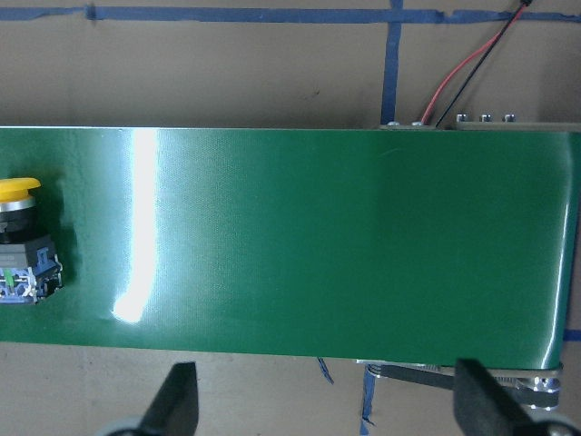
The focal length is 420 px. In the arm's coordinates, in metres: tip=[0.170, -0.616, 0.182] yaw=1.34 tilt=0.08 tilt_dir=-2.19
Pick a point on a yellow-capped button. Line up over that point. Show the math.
Yellow-capped button: at (13, 188)
Going straight down, the gripper lands at: (325, 292)
Offset right in the image ≈ -0.194 m
Offset up in the image ≈ 0.074 m
Image right, in the arm's axes = (cos(yaw), sin(yaw)) = (cos(1.34), sin(1.34)) = (0.229, 0.973)
Image up, in the arm's axes = (-sin(yaw), cos(yaw)) = (-0.973, 0.229)
Move = offset right × image right + offset up × image up = -0.194 × (0.229, 0.973) + 0.074 × (-0.973, 0.229) = (-0.116, -0.172) m
Target = tip + move = (0.170, -0.616) + (-0.116, -0.172) = (0.054, -0.788) m
Distance to move = √((-0.116)² + (-0.172)²) = 0.207 m
Lined up already (within 0.02 m)? 0.207 ≥ 0.02, so no
